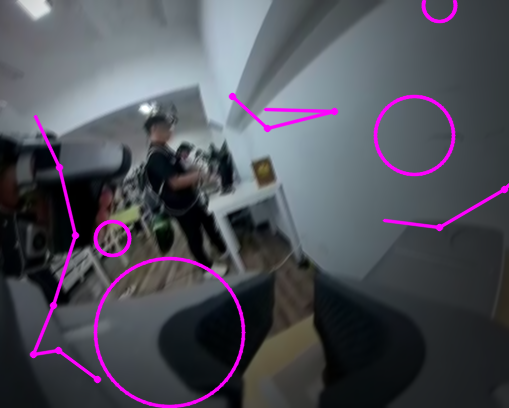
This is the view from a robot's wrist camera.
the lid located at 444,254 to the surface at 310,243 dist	46.4 inches
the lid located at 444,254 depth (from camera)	8.4 inches
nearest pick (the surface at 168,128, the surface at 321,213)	the surface at 321,213
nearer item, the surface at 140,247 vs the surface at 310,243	the surface at 310,243
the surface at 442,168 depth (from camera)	11.4 inches
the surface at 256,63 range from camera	32.0 inches
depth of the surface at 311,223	47.2 inches
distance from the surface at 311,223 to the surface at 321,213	7.6 inches
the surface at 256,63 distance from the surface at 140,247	158.1 inches
